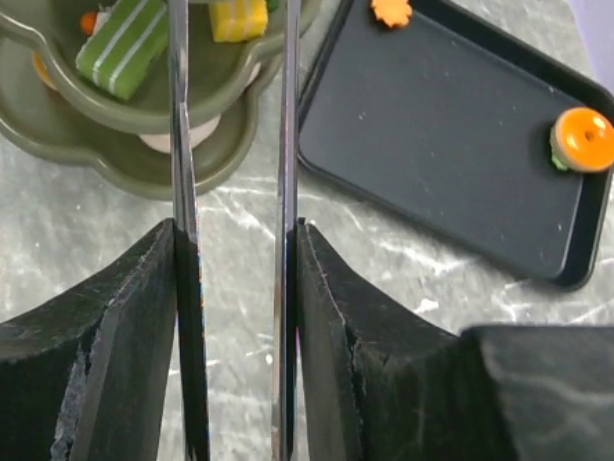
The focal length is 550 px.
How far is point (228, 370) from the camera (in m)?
0.460
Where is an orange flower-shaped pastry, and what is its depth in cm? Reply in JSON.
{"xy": [392, 8], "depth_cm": 56.4}
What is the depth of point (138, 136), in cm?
47.8
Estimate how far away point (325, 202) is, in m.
0.516
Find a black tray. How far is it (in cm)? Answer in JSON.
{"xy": [414, 112], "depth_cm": 55.9}
